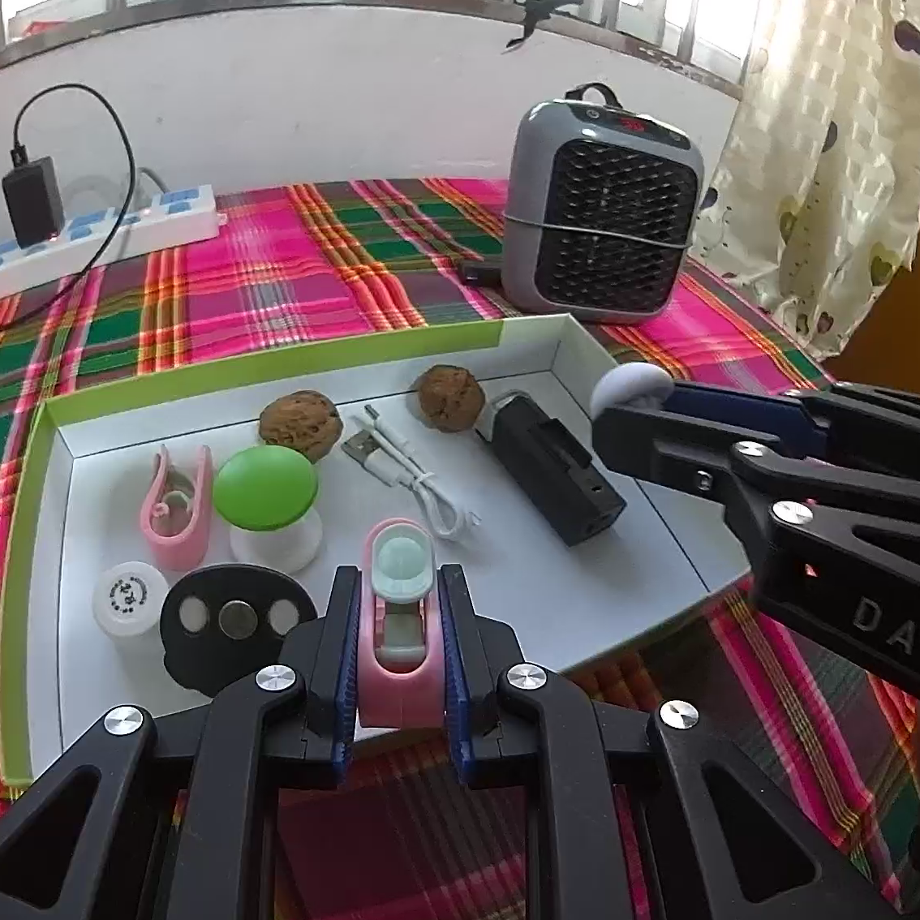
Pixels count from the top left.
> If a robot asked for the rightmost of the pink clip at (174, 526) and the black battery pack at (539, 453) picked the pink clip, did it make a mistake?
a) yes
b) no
a)
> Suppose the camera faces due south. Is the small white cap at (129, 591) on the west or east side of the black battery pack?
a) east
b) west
a)
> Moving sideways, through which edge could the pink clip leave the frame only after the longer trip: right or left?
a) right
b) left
a)
